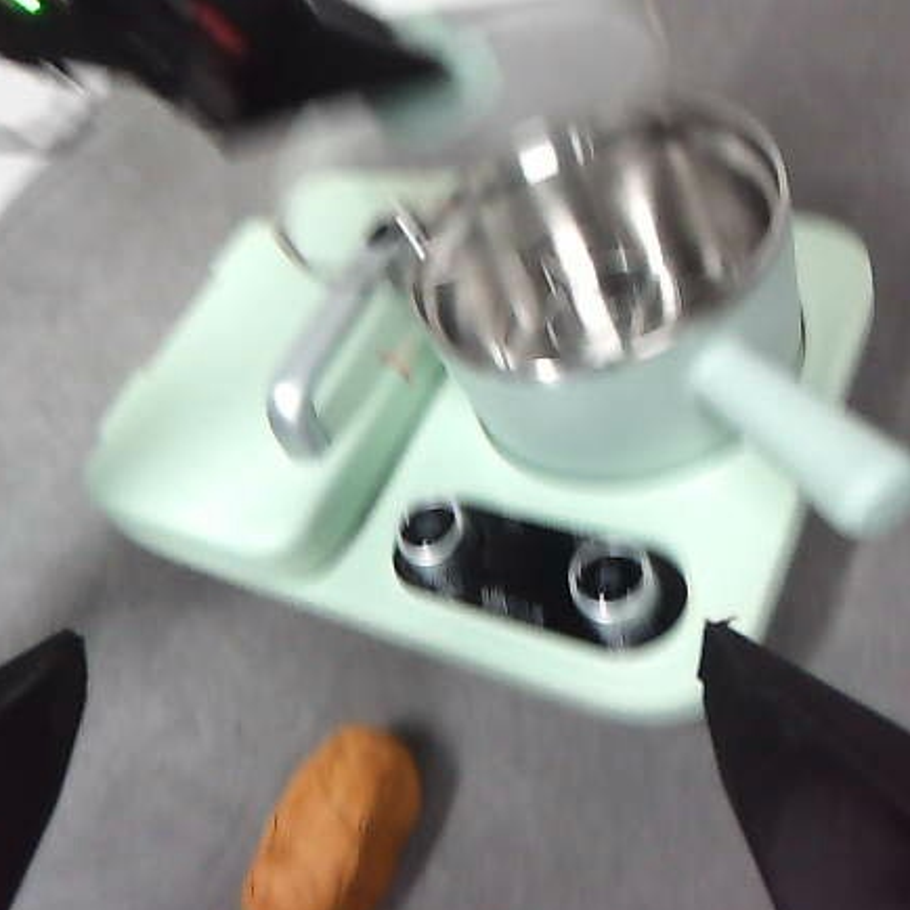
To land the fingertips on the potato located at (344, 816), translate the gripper twenty millimetres to the left, two hundred twelve millimetres down and one hundred ninety-six millimetres forward.
